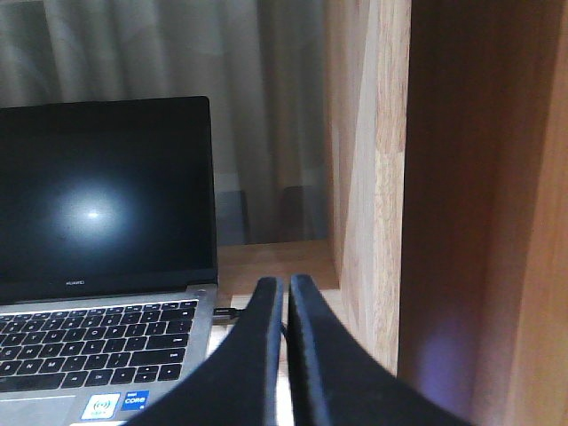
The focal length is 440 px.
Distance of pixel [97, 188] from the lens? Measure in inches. I'd say 19.4 in.
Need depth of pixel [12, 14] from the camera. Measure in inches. 22.7 in or so.
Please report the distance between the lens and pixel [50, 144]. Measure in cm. The camera is 50.0 cm from pixel [50, 144].
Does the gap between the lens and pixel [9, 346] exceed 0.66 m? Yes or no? no
